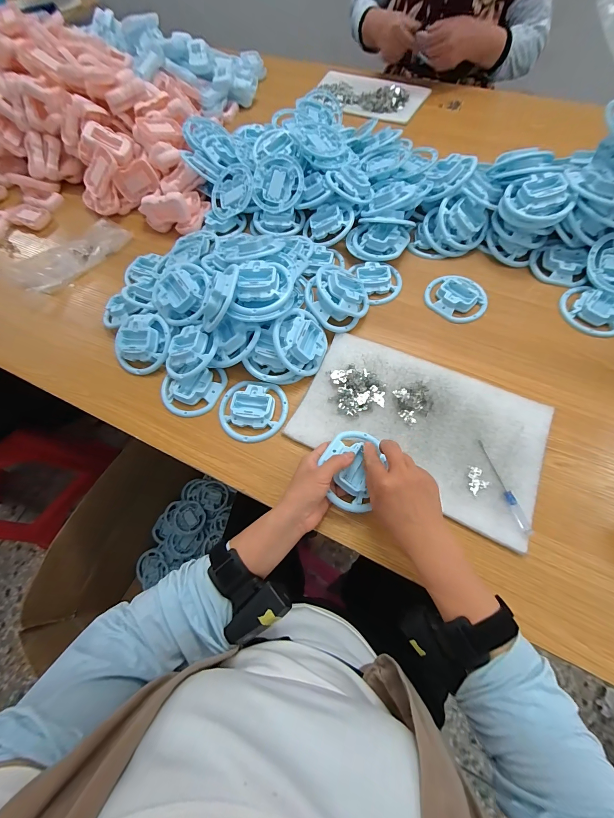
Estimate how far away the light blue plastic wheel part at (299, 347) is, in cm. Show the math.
Edge pixels: (299, 308), (299, 377)
Real size parallel to the image plane ≈ 10.4 cm
Apparent size = 377 − 308 = 69 px
Focal length ≈ 300 px
Depth = focal length × real size ÷ apparent size = 300 × 10.4 ÷ 69 = 45.2 cm
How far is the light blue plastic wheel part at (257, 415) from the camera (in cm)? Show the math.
Edge pixels: (218, 412), (288, 412)
Real size parallel to the image plane ≈ 10.6 cm
Apparent size = 288 − 218 = 70 px
Depth = focal length × real size ÷ apparent size = 300 × 10.6 ÷ 70 = 45.4 cm
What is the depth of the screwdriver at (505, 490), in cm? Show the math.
Edge pixels: (478, 441), (529, 534)
Real size parallel to the image plane ≈ 14.1 cm
Apparent size = √((529 − 478)² + (534 − 441)²) = 106 px
Depth = focal length × real size ÷ apparent size = 300 × 14.1 ÷ 106 = 39.9 cm
